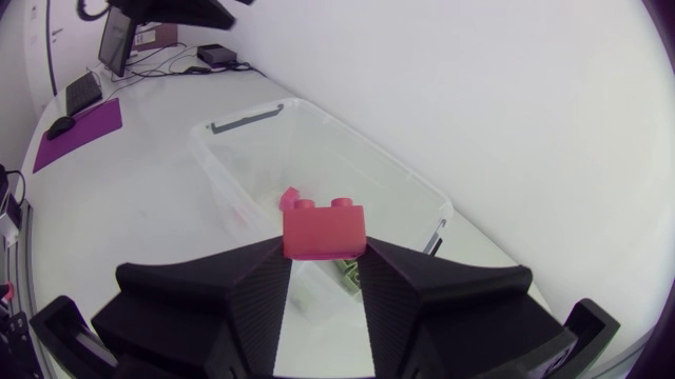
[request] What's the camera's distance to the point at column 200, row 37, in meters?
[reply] Roughly 1.190 meters from the viewpoint.
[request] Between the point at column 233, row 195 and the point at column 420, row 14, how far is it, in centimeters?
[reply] Best guess: 52.7 centimeters.
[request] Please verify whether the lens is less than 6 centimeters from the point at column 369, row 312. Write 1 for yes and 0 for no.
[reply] 0
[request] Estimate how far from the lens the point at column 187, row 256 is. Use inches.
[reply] The camera is 11.9 inches from the point at column 187, row 256.
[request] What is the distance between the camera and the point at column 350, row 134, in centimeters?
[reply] It's about 32.0 centimeters away.
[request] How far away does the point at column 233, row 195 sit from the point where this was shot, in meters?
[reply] I'd estimate 0.202 meters.
